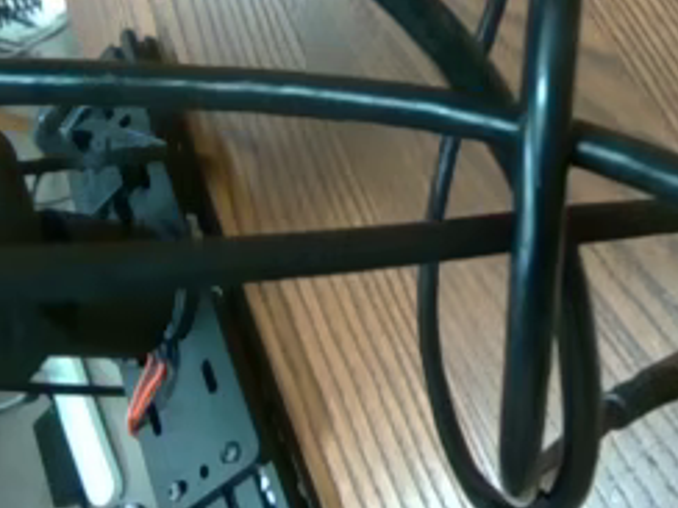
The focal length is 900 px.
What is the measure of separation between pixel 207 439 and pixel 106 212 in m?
0.128

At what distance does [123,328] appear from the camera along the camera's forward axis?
39.2cm

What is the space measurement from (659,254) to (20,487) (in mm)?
1915

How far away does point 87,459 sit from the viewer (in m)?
1.837

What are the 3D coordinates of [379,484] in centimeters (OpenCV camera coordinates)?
(1.7, 9.4, 37.3)

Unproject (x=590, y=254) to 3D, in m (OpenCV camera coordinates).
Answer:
(0.092, 0.000, 0.322)

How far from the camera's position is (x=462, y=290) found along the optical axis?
357 mm

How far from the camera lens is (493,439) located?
33.8 centimetres

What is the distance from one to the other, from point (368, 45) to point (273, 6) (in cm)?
7.0

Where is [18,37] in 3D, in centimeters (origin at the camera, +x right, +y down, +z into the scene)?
(-70.4, -48.1, 205.9)

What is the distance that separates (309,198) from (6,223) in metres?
0.135

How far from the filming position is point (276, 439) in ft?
1.298

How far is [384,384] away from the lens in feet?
1.238

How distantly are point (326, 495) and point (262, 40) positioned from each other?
22.2 cm

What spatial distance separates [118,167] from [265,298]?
0.099 metres

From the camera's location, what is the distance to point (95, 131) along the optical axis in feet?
1.517

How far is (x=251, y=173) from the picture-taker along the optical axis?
445 mm

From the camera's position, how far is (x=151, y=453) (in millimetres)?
420
